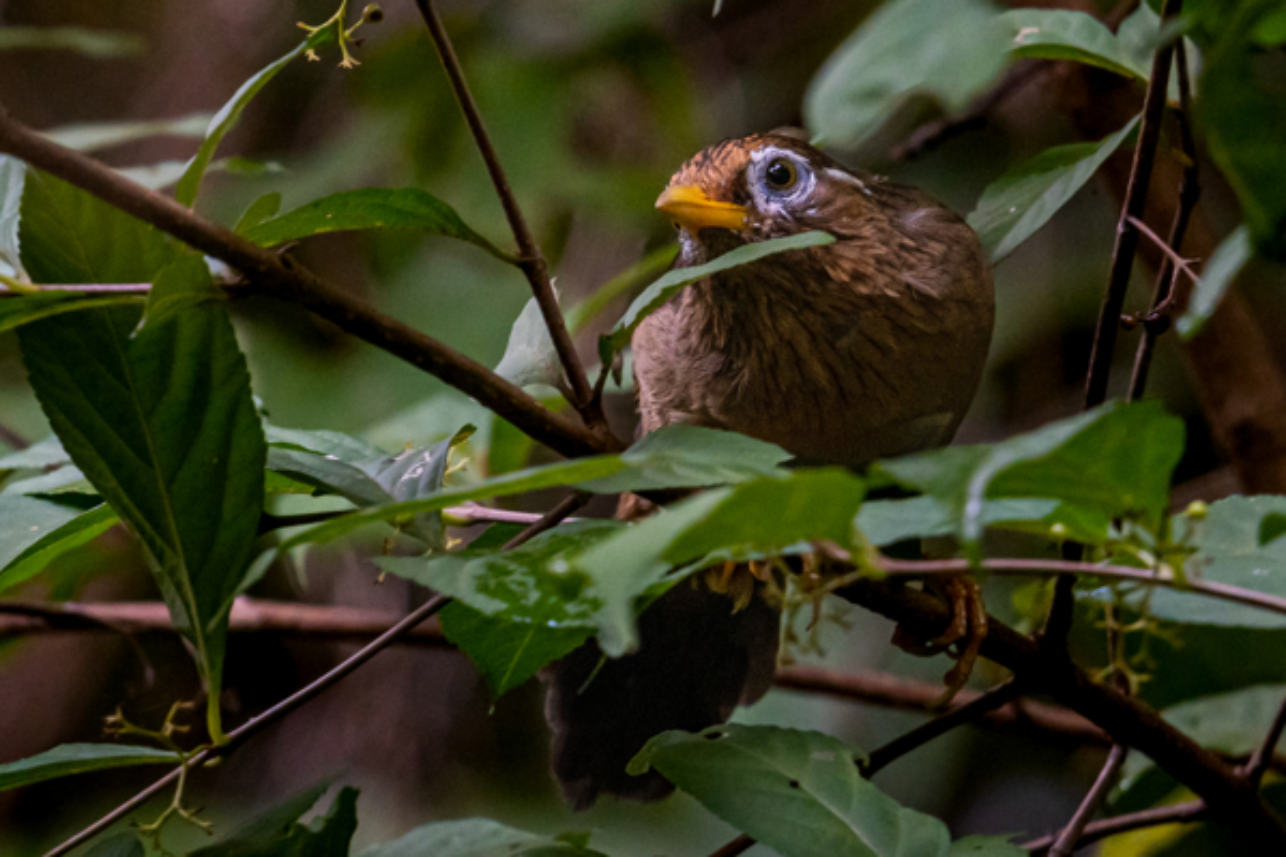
**Question:** depth of the large green leaf seen at <151, 409>
Report lengths in metres. Reply in plain English.
**Answer:** From the viewpoint of this photo, the large green leaf seen at <151, 409> is 0.474 m away.

**Question:** Looking at this photo, what's the depth of the tree branch seen at <230, 250>, in metres? Reply in plain English.
**Answer:** The image puts the tree branch seen at <230, 250> at a depth of 0.459 m.

**Question:** What distance is there between point <241, 484> and the large green leaf seen at <151, 409>, in metres? Reply in plain English.
**Answer:** Going straight from point <241, 484> to the large green leaf seen at <151, 409> covers 0.026 m.

**Question:** Find the distance between point <241, 484> and the camera. Report lengths in metres. Reply in plain English.
**Answer:** Point <241, 484> sits 0.474 m from the camera.

